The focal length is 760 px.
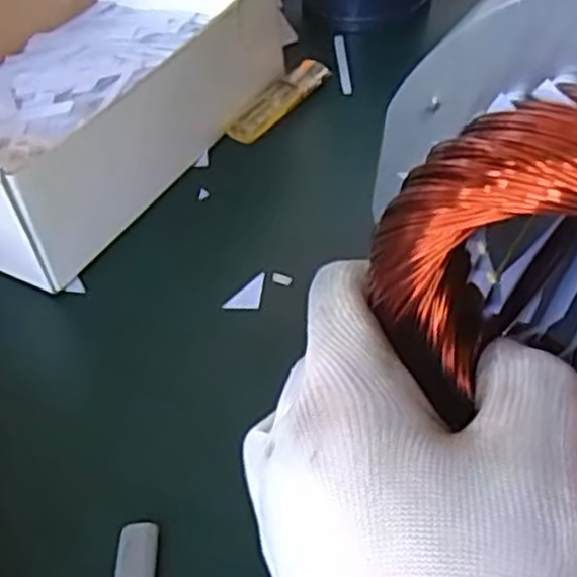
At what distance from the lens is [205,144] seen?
470 mm

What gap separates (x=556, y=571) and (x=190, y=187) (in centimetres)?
32.8

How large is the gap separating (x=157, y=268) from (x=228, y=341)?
6.8 centimetres

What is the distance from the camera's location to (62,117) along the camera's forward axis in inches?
17.05

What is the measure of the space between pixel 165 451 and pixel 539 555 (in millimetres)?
188

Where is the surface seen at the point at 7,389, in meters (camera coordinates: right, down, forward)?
(-0.132, 0.047, 0.352)

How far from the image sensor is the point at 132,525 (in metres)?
0.295

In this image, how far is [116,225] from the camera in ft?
1.382

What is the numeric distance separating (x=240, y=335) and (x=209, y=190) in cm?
11.6

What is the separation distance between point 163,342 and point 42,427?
0.067 m

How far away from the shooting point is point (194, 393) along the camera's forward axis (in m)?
0.345

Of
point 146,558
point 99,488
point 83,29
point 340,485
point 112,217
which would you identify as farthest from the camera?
point 83,29

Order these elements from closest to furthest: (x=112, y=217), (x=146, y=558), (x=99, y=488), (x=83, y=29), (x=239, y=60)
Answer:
(x=146, y=558) < (x=99, y=488) < (x=112, y=217) < (x=239, y=60) < (x=83, y=29)

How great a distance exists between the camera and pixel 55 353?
1.205ft

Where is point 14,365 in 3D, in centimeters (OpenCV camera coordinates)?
(-13.3, 3.7, 36.3)

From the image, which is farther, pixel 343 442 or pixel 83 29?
pixel 83 29

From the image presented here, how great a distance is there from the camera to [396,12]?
21.53 inches

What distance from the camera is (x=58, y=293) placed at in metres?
0.397

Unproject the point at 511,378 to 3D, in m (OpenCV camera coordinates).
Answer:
(0.056, 0.022, 0.195)

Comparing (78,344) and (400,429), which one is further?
(78,344)

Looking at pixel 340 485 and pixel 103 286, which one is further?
pixel 103 286

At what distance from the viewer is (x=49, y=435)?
13.17 inches

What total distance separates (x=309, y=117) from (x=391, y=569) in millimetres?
366
